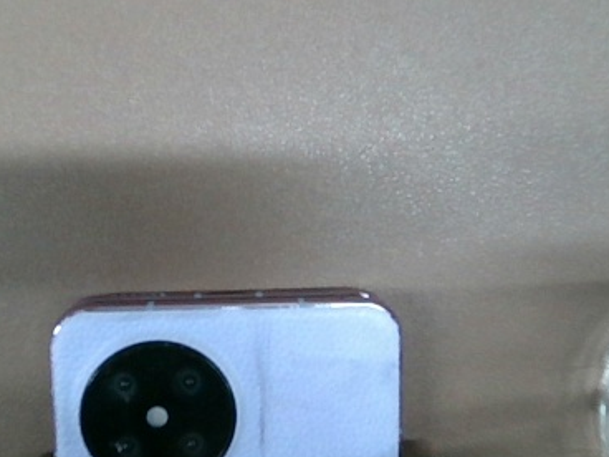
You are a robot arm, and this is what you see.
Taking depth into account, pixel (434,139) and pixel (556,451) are 0.081 metres apart.
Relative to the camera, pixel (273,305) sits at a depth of 0.136 metres.
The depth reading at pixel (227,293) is 0.142 metres.
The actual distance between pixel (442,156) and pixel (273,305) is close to 0.052 metres.
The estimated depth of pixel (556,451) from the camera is 0.157 metres.
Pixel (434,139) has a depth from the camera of 0.148 metres.
